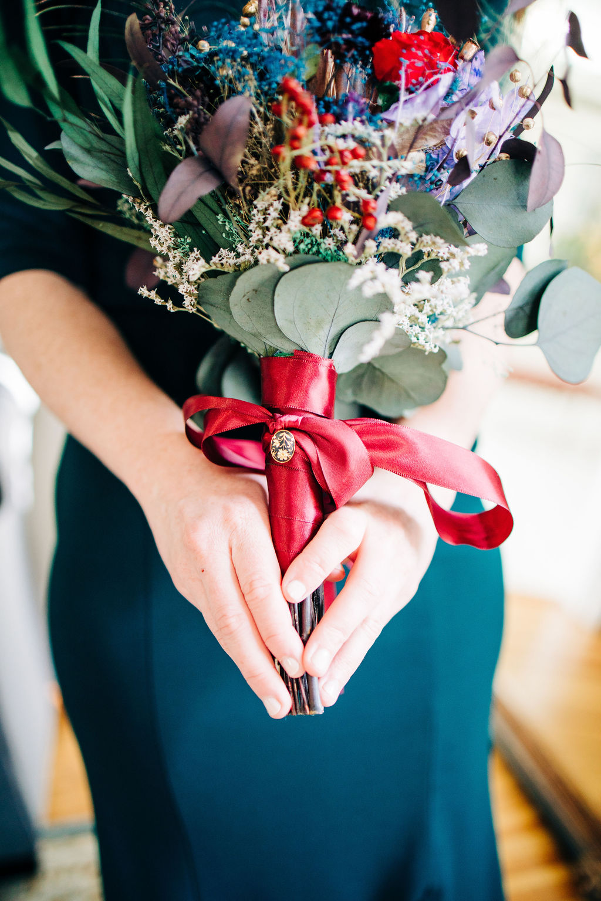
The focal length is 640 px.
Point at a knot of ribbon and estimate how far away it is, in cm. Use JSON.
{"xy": [360, 460], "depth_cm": 37.9}
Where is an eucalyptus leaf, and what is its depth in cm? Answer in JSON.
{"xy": [321, 305], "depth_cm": 35.1}
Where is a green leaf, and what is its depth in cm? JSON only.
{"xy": [148, 141], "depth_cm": 33.9}
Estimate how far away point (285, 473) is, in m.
0.392
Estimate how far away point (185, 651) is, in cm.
46.2
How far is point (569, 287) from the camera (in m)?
0.385
